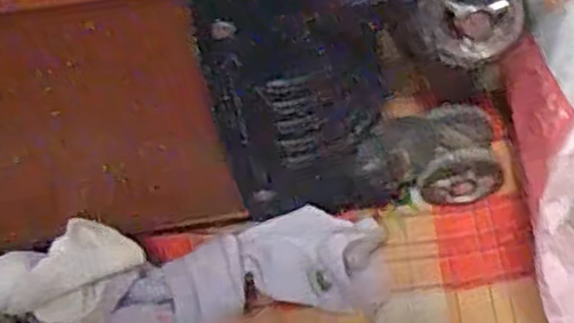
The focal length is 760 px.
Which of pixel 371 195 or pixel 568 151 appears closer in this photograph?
pixel 568 151

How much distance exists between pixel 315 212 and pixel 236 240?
4.7 centimetres

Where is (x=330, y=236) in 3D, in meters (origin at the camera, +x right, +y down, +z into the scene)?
(0.026, 0.043, 0.446)

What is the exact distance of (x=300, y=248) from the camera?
44.5 cm

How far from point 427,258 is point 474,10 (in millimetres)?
178

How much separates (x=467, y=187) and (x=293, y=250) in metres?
0.116

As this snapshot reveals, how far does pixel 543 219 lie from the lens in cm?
30.6

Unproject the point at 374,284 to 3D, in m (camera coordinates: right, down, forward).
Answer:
(0.053, 0.072, 0.458)

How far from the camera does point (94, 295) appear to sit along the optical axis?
1.354 feet

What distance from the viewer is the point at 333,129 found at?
0.423 metres

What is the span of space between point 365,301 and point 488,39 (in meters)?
0.177

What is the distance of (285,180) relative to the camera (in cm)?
44.4

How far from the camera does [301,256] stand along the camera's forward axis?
0.444 m

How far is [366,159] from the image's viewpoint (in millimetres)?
443

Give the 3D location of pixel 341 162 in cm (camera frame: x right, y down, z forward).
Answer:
(3.2, 0.1, 43.9)

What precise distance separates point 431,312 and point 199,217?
0.482 feet

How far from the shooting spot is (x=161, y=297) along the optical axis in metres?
0.435

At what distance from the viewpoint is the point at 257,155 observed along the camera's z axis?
0.434m

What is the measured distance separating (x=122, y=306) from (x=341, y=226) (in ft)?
0.405
